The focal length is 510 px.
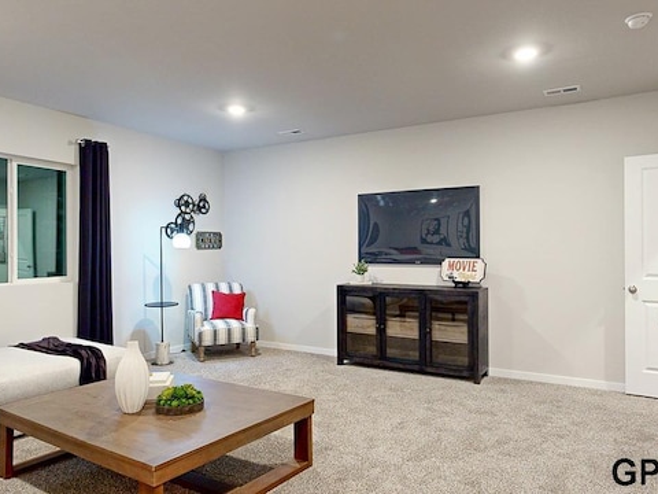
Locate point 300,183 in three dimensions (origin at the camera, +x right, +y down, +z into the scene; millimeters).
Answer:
(-335, -764, 6145)

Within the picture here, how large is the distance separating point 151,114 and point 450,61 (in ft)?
9.44

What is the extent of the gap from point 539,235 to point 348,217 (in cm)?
205

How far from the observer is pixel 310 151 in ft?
19.9

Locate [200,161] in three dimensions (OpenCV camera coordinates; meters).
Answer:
(-1.61, -1.07, 6.44)

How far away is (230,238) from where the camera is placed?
6.72m

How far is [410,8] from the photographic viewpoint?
279 centimetres

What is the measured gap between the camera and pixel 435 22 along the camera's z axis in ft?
9.74

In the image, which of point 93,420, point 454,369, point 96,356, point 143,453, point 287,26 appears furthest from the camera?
point 454,369

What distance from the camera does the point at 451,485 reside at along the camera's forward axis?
2.59 meters

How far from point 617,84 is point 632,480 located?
9.64 ft

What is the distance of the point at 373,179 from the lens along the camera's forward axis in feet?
18.5

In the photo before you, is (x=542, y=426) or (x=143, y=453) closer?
(x=143, y=453)

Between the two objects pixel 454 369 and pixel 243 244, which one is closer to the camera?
pixel 454 369

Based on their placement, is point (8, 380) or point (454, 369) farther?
point (454, 369)

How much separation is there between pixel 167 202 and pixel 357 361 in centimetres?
285

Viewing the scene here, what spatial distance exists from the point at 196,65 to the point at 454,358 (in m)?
3.31

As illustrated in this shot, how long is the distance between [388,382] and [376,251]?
1.52 metres

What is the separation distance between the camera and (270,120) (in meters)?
5.10

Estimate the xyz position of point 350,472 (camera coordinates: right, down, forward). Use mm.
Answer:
(114, 1205, 2739)

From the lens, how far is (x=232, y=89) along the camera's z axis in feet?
13.7

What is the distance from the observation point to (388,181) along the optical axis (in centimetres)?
555

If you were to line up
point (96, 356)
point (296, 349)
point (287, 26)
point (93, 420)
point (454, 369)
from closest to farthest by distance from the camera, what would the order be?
point (93, 420) → point (287, 26) → point (96, 356) → point (454, 369) → point (296, 349)
